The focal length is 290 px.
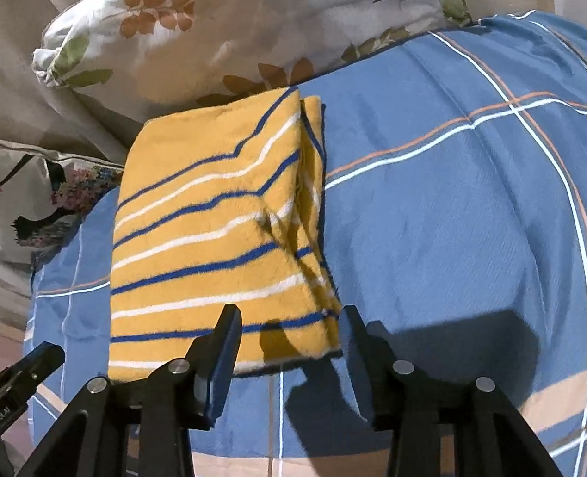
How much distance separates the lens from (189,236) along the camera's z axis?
0.185 m

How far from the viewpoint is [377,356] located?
0.269 feet

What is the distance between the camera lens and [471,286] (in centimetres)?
14.0

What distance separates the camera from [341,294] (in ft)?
0.581

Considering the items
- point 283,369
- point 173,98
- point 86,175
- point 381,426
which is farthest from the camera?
point 86,175

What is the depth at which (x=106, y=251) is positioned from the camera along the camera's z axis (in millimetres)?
339

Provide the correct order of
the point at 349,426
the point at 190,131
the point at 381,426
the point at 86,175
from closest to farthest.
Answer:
1. the point at 381,426
2. the point at 349,426
3. the point at 190,131
4. the point at 86,175

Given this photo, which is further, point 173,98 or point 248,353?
point 173,98

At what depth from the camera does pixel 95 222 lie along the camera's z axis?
1.288 ft

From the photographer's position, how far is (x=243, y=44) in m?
0.235

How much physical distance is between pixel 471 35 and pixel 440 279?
11.10 inches

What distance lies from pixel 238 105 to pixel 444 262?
0.211m

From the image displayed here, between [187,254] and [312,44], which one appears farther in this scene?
[312,44]

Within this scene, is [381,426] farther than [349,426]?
No

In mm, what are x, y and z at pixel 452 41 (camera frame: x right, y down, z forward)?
(172, -211, 216)

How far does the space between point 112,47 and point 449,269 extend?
347mm

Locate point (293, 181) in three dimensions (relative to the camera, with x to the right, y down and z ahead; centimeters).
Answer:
(0.0, -3.6, 17.9)

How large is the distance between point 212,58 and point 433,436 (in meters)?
0.325

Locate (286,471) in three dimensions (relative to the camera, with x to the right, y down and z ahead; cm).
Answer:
(-0.4, 15.7, 14.5)

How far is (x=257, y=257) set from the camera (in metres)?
0.158

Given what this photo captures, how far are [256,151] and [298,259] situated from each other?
8.4cm

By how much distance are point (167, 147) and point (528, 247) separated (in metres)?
0.296

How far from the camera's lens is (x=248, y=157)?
0.191m
